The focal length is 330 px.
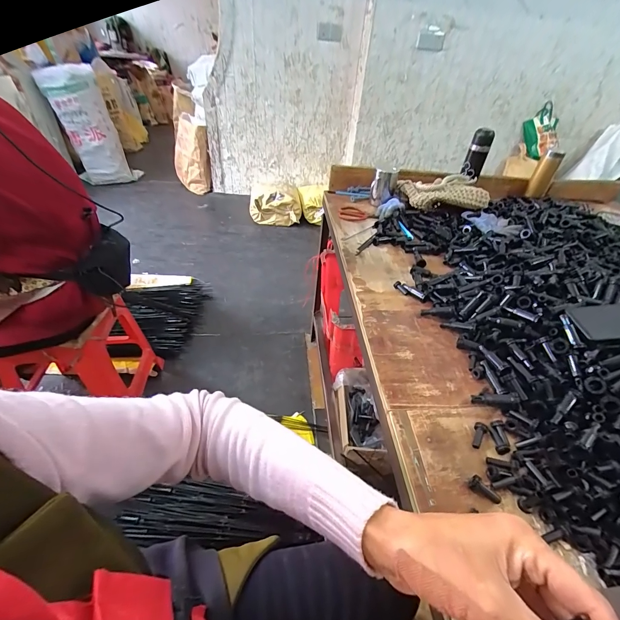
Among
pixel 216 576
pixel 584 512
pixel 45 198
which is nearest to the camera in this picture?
pixel 584 512

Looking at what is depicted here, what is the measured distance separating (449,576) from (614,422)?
16.91 inches

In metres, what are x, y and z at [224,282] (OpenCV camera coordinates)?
(-0.486, -0.156, 1.842)

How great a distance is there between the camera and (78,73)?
203.2 centimetres

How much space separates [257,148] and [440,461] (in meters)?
2.58

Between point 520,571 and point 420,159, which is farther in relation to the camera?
point 420,159

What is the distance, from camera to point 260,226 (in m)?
2.38

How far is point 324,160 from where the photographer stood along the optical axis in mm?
2524

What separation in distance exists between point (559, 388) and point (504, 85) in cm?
237.7

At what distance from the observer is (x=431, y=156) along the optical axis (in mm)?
2345

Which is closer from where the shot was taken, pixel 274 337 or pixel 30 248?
pixel 30 248

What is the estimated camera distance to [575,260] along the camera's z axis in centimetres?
75.9

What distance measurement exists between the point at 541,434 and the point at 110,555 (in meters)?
0.53

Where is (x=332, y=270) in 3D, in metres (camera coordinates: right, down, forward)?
(0.087, -0.151, 1.260)

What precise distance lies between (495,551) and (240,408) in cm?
24.6

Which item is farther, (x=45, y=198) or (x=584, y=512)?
(x=45, y=198)

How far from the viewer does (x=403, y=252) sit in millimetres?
870

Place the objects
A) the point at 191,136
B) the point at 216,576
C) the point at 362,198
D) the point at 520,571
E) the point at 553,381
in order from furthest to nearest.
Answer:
the point at 191,136 → the point at 362,198 → the point at 553,381 → the point at 216,576 → the point at 520,571

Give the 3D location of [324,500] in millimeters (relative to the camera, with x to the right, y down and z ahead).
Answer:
(11, 146, 250)

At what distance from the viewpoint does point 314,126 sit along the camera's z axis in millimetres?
2420

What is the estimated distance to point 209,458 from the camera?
0.34 metres

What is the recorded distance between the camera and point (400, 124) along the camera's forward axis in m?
2.25

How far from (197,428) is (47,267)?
67.4cm
